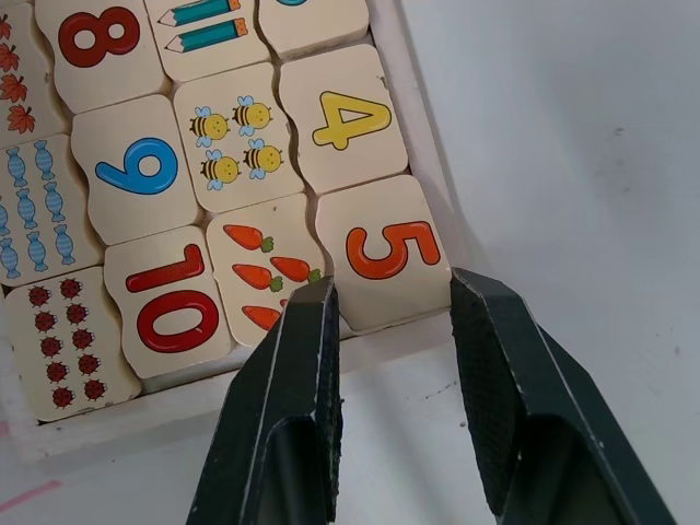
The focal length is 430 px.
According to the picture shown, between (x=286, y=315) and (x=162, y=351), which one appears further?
(x=162, y=351)

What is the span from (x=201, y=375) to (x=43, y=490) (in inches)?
2.17

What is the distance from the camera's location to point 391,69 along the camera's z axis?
0.11 metres

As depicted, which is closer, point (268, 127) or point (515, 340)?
point (515, 340)

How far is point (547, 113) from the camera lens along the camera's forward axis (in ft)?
0.38

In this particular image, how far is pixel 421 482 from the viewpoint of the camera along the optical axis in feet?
0.39

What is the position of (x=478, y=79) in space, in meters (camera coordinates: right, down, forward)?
(0.035, -0.050, 0.116)

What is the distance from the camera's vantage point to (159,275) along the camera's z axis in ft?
0.36

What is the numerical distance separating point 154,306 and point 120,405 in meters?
0.03

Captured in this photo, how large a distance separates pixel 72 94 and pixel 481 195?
0.368ft

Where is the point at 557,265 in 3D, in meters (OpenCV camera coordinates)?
(0.056, 0.001, 0.117)

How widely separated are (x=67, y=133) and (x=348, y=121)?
2.93 inches

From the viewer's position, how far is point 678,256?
0.12 metres

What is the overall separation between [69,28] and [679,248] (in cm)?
17.6

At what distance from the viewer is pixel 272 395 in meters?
0.06

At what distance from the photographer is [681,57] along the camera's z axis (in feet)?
0.39

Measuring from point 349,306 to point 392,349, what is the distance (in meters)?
0.02

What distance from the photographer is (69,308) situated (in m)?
0.11

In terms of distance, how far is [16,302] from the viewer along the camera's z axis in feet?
0.37

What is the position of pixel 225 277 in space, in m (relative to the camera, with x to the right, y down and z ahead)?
(-0.032, 0.004, 0.111)
